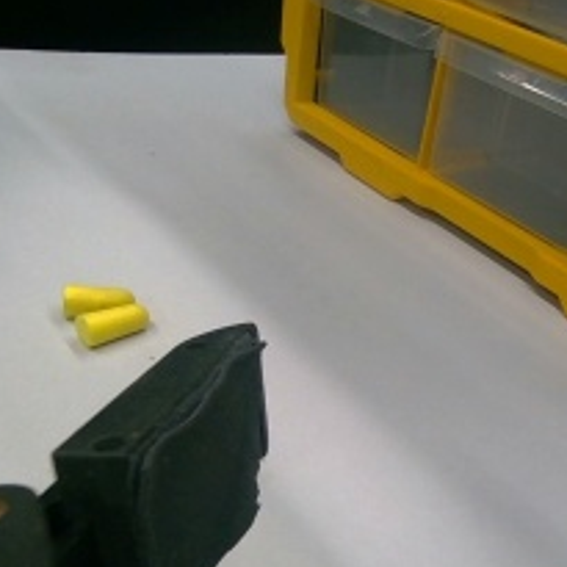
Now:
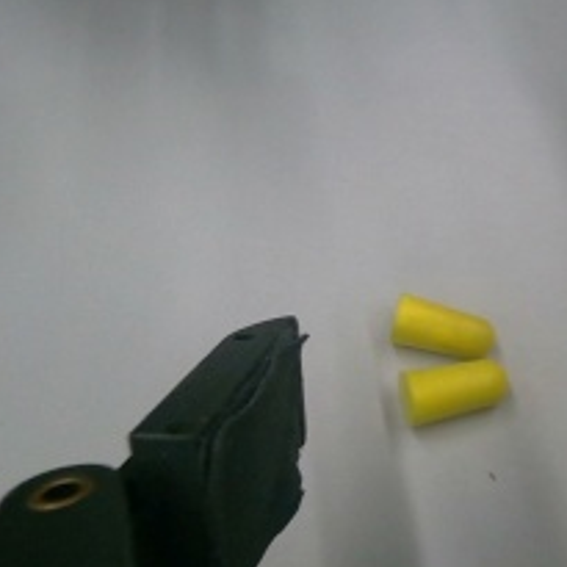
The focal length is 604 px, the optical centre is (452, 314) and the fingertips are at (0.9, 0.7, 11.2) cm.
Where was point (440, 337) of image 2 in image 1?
[97, 299]
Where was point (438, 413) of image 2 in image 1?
[107, 335]
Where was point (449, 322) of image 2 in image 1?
[101, 292]
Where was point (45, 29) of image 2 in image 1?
out of view
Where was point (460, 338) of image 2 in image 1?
[111, 298]
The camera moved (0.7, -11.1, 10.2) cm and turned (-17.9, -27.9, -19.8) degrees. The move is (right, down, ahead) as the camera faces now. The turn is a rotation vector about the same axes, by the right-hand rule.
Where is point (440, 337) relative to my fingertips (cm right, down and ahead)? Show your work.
Match in image 1: (97, 299)
Lens distortion: small
Corrected for the turn = (97, 299) rotated by (17.9, 27.9, 19.8) degrees = (465, 52)
Shift in y = 52 - 337 = -285 px
Pixels from centre = 52 - 314 = -262 px
Depth = (focal length × move down - pixels from centre × move ahead) / shift = (604 × (-11.1) - (-262) × 10.2) / (-285) = (-6704.4 - (-2672.4)) / (-285) = -4032 / (-285) = 14.1 cm
Right of the camera = (x - centre x) × depth / focal length = (440 - 452) × 14.1 / 604 = -0.3 cm
Down from the camera = (y - centre y) × depth / focal length = (337 - 314) × 14.1 / 604 = 0.5 cm
Offset = (right, down, depth) - fingertips = (-0.3, 0.5, 14.1) - (0.9, 0.7, 11.2) = (-1.2, -0.2, 2.9) cm
Would closing now pinch that exact spot? no
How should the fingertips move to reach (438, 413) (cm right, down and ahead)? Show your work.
Match in image 1: (107, 335)
Lens distortion: small
Corrected for the turn = (107, 335) rotated by (17.9, 27.9, 19.8) degrees = (464, 89)
Shift in y = 89 - 413 = -324 px
Pixels from centre = 89 - 314 = -225 px
Depth = (focal length × move down - pixels from centre × move ahead) / shift = (604 × (-11.1) - (-225) × 10.2) / (-324) = (-6704.4 - (-2295)) / (-324) = -4409.4 / (-324) = 13.6 cm
Right of the camera = (x - centre x) × depth / focal length = (438 - 452) × 13.6 / 604 = -0.3 cm
Down from the camera = (y - centre y) × depth / focal length = (413 - 314) × 13.6 / 604 = 2.2 cm
Offset = (right, down, depth) - fingertips = (-0.3, 2.2, 13.6) - (0.9, 0.7, 11.2) = (-1.2, 1.5, 2.4) cm
Would closing now pinch that exact spot? no
